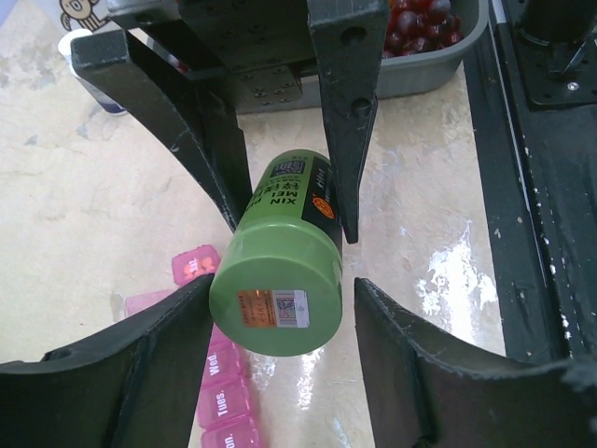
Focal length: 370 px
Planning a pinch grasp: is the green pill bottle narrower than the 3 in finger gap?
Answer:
Yes.
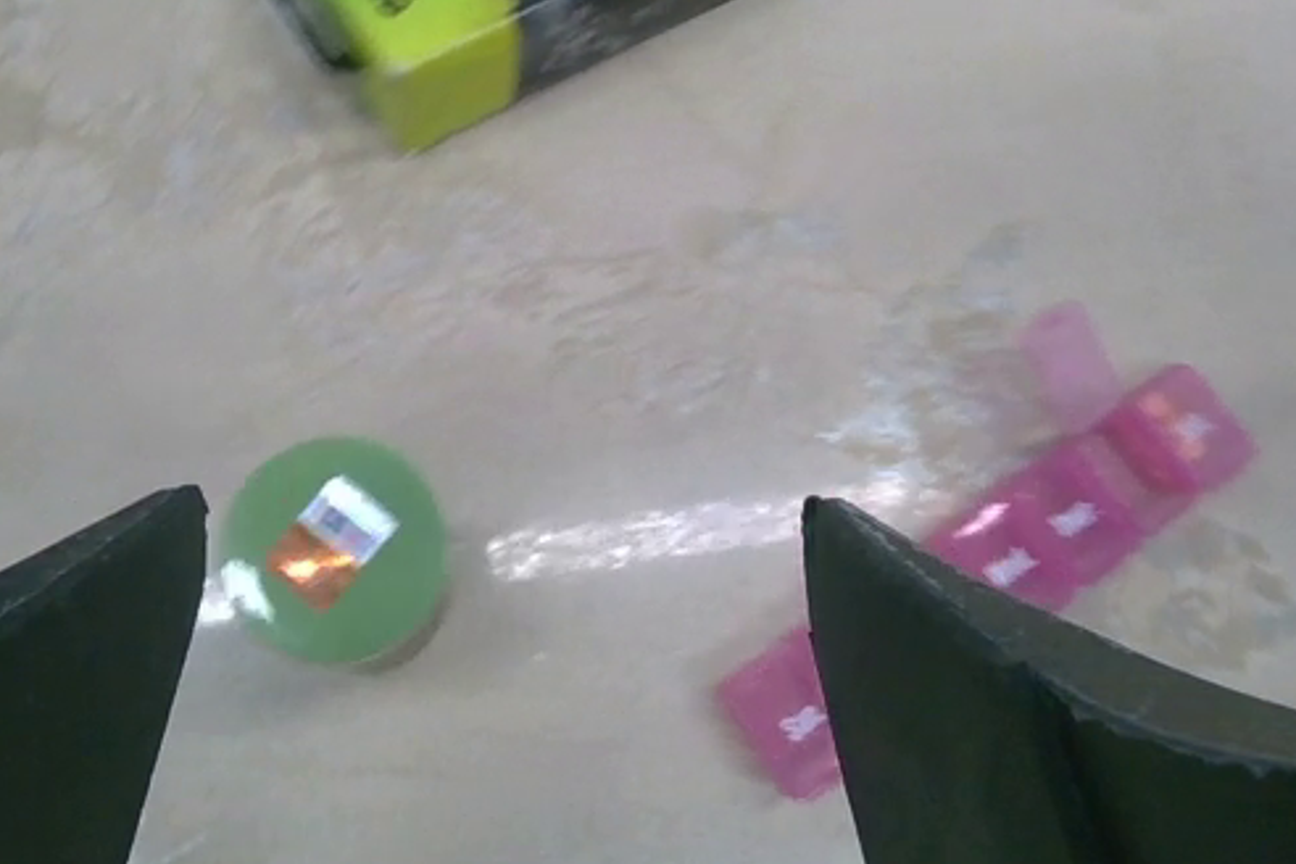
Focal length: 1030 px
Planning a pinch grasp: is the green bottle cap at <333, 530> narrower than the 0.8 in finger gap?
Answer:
No.
